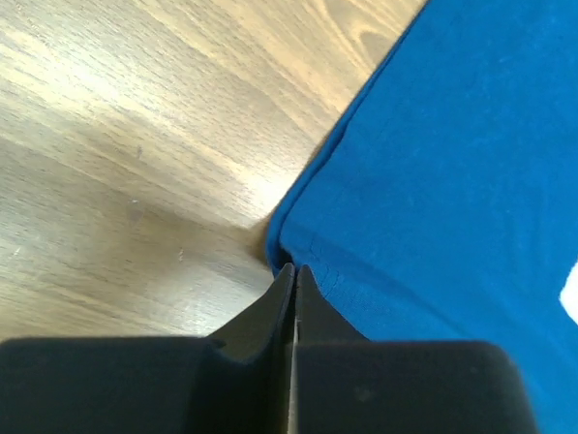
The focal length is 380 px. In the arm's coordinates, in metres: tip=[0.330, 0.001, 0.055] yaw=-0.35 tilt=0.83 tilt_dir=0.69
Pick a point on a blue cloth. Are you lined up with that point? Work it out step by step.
Blue cloth: at (443, 217)
Spot straight below the gripper: (257, 250)
Offset right in the picture: about 0.124 m
Offset up in the picture: about 0.006 m
Picture right, in the arm's axes = (cos(yaw), sin(yaw)) = (cos(-0.35), sin(-0.35)) = (0.939, -0.343)
Picture up, in the arm's axes = (-sin(yaw), cos(yaw)) = (0.343, 0.939)
Move = offset right * picture right + offset up * picture up = 0.124 * (0.939, -0.343) + 0.006 * (0.343, 0.939) = (0.118, -0.037) m
New position = tip + move = (0.330, 0.001) + (0.118, -0.037) = (0.448, -0.036) m
Distance to move = sqrt(0.118^2 + (-0.037)^2) = 0.124 m
Lined up (within 0.02 m)? 0.124 >= 0.02, so no
